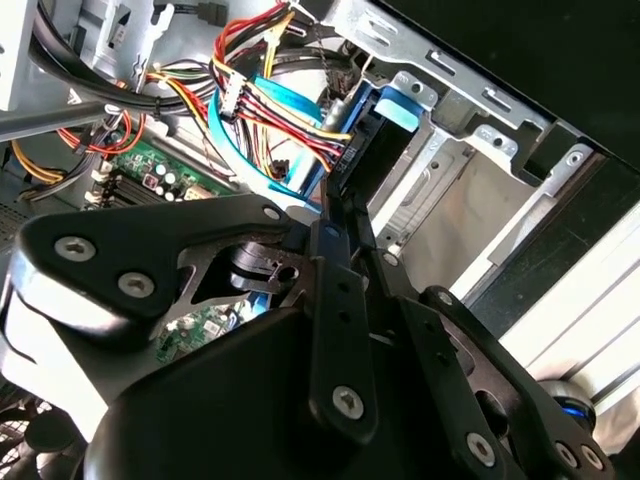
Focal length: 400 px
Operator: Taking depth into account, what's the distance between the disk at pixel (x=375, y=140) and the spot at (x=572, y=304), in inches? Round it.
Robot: 11 in.
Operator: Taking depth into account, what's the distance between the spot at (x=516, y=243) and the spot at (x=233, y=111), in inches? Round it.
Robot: 5 in.
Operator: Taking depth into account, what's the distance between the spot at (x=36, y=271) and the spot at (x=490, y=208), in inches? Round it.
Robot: 7 in.
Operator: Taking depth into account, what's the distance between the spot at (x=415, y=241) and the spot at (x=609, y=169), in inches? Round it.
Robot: 7 in.
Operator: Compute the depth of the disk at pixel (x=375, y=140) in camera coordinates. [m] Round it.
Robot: 0.15 m.
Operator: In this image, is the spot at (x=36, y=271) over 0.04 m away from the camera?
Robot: Yes.
